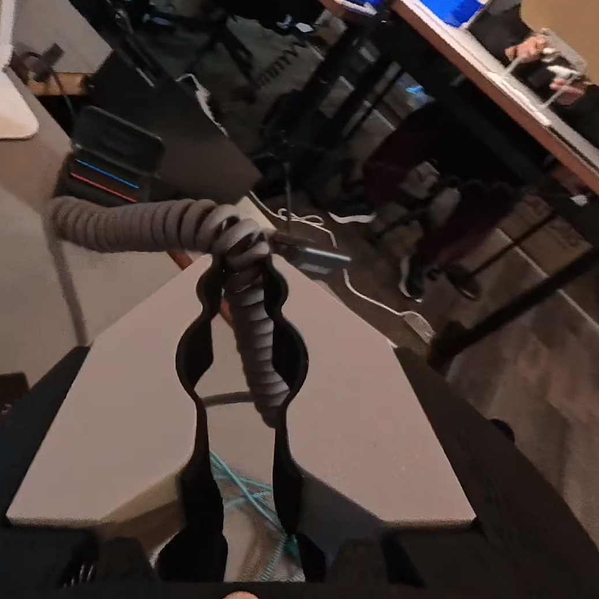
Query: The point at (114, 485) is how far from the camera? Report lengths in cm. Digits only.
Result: 6.5
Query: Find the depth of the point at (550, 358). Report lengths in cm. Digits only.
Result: 278.4
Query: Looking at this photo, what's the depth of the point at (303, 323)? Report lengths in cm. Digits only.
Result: 10.3
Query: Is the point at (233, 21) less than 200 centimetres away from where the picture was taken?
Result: No
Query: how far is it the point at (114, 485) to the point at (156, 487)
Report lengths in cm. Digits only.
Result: 0.6
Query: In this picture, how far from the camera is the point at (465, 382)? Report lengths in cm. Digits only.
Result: 208.5
